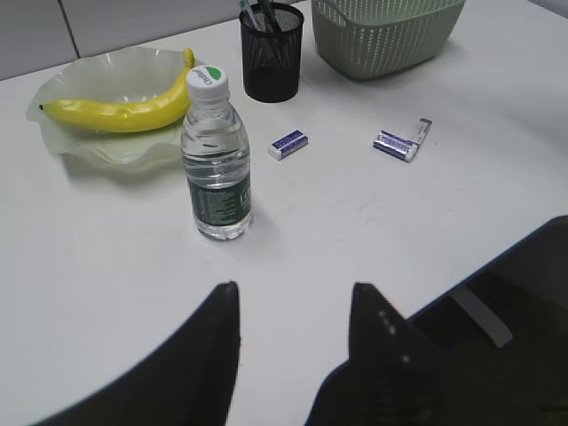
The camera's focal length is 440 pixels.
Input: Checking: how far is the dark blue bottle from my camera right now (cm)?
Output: Not in frame.
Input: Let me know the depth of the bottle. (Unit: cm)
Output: 36.6
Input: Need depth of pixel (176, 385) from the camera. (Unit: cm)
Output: 7.1
